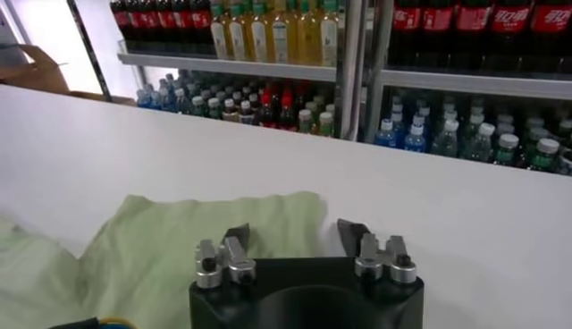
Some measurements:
Relative to the camera, the cloth at <180, 241> sits at a depth of twenty-three centimetres.
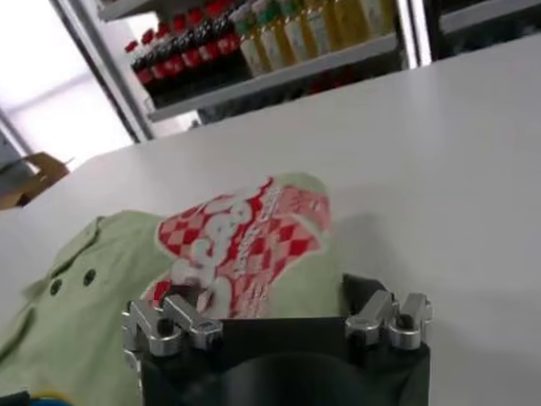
Relative to the camera, the spot at <475, 175> sits at a depth of twenty-seven centimetres.
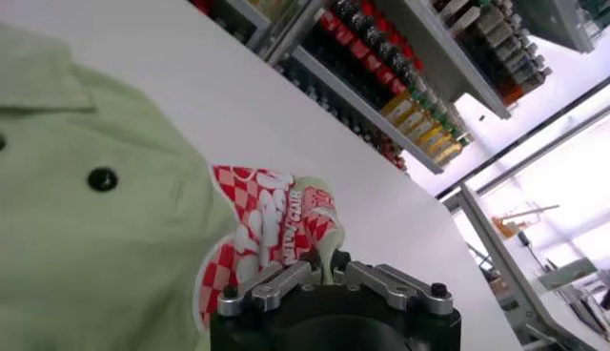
Relative to the camera, the spot at <177, 101> sits at a depth of thirty-two centimetres.
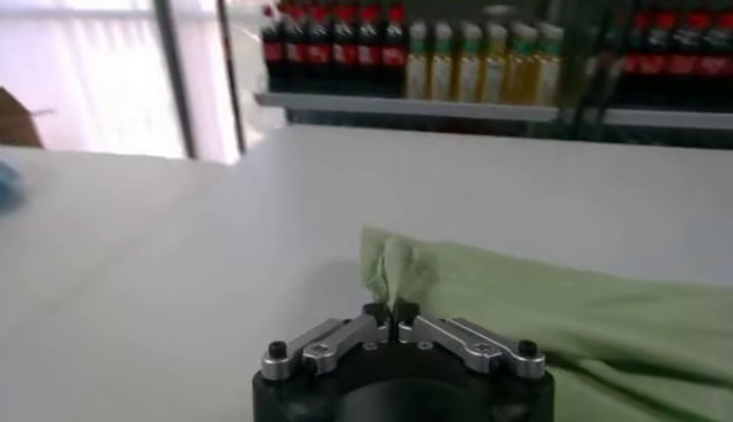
Relative to the camera, the spot at <162, 401> sits at a depth of twenty-two centimetres.
